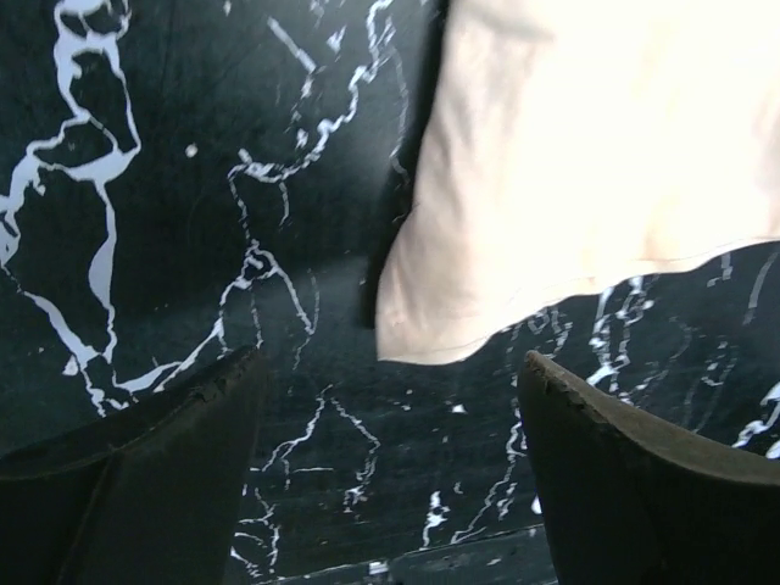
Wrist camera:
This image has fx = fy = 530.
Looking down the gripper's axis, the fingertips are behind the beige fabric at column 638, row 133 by 7.5 centimeters.
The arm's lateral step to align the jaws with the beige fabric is 8.4 centimeters to the right.
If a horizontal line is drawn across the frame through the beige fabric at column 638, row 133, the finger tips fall below it.
